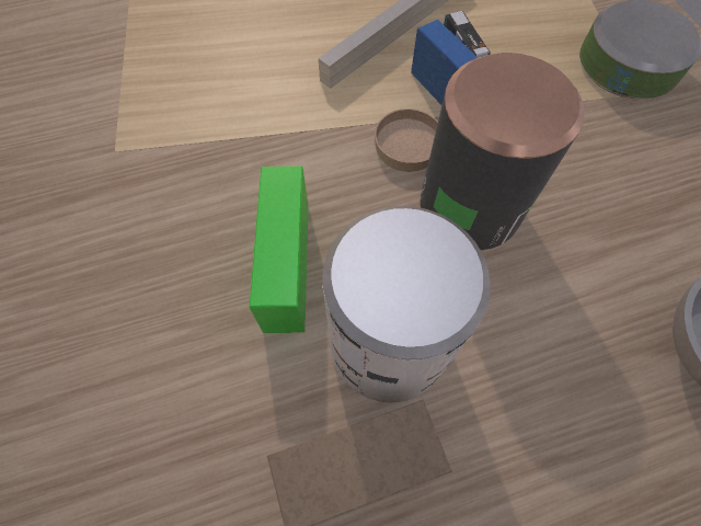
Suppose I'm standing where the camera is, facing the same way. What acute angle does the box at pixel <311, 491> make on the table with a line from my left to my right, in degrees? 19
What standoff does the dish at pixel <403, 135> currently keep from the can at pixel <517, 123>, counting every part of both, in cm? 0.8
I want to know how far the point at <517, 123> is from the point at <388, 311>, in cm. 12.4
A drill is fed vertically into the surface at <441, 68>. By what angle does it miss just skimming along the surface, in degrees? 0
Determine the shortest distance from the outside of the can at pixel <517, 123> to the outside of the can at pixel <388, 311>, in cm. 4.7
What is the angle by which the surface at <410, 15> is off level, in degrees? 89
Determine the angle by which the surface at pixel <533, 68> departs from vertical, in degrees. 90
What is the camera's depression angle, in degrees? 64
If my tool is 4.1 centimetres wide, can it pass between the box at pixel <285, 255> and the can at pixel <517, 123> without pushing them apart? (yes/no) Yes
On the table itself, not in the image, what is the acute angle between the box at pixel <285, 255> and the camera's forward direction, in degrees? 1
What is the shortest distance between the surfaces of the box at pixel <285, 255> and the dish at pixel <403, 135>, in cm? 6.8
